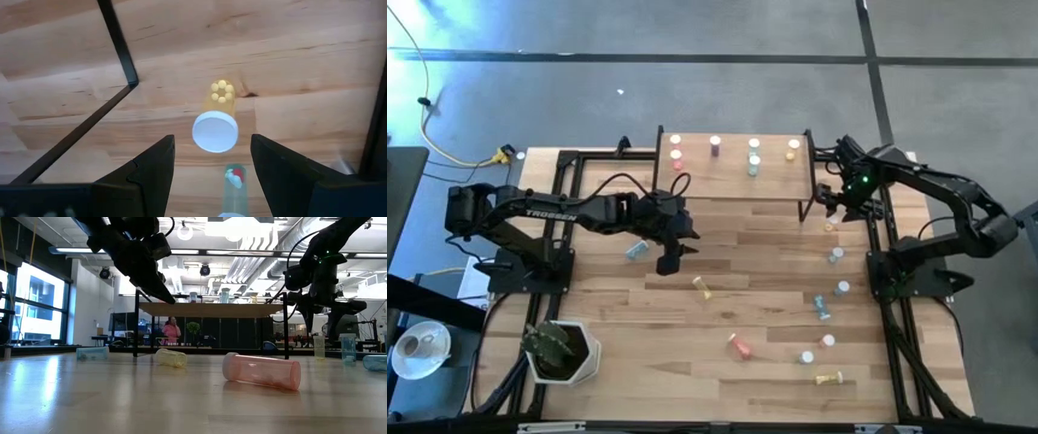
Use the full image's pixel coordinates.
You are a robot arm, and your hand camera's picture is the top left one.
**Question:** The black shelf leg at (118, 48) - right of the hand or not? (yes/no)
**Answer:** no

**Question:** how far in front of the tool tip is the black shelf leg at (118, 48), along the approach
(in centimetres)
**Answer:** Approx. 7.6 cm.

